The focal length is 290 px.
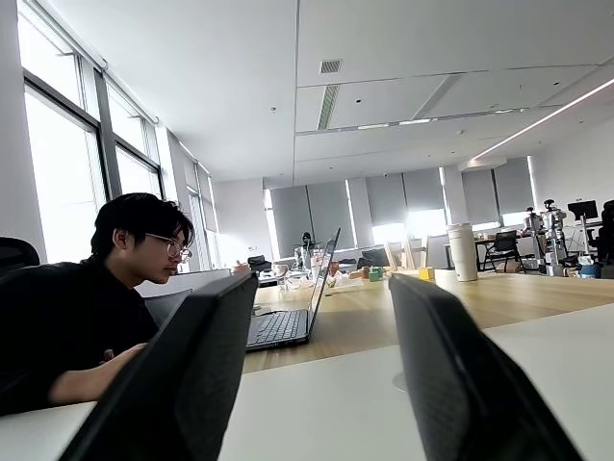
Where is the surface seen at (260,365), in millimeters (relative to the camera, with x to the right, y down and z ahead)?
(-73, 211, 444)

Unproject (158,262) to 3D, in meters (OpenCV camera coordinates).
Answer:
(-0.396, 0.086, 0.783)

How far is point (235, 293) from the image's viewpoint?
0.080 meters

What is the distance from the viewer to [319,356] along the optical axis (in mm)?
434

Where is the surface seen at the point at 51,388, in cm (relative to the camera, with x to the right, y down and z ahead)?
(-38.8, 24.0, 43.2)

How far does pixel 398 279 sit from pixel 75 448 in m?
0.081

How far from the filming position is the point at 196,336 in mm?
59

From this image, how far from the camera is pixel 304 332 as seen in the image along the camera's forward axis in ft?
1.787

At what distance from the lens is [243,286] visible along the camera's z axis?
8.7 cm

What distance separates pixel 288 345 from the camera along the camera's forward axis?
52.0 cm

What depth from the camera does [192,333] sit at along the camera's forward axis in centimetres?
6.0

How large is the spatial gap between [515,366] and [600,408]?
27.3 centimetres

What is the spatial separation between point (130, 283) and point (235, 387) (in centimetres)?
83.9

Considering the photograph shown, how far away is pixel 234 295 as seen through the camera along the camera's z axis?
79mm

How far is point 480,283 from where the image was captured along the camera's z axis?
2.823 ft
